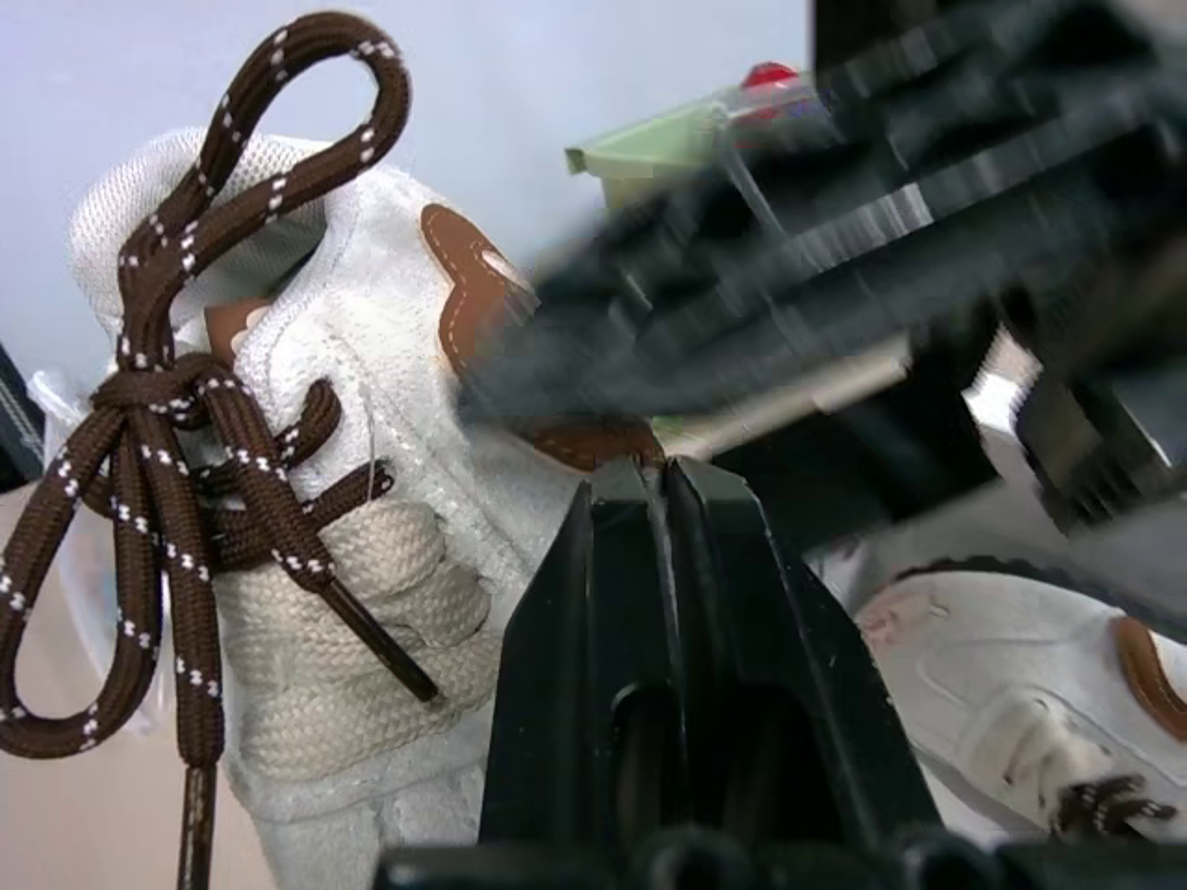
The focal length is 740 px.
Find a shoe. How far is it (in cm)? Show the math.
Pixel: (1024, 685)
Edges: (984, 794), (1094, 599)
Apparent size = √((1094 − 984)² + (794 − 599)²) = 224 px
Physical size ≈ 6.7 cm
Depth = focal length × physical size / apparent size = 740 × 6.7 / 224 = 22.1 cm
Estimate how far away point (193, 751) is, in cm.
9.4
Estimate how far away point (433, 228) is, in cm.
12.5
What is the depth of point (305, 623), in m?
0.101
